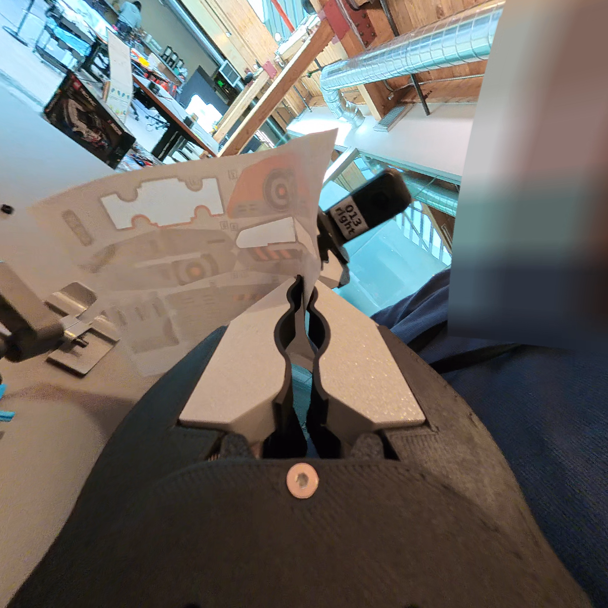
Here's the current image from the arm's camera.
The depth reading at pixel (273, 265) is 0.13 m.
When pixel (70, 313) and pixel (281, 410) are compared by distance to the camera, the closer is pixel (281, 410).
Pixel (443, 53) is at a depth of 1.68 m.
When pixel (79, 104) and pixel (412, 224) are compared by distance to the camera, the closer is pixel (79, 104).
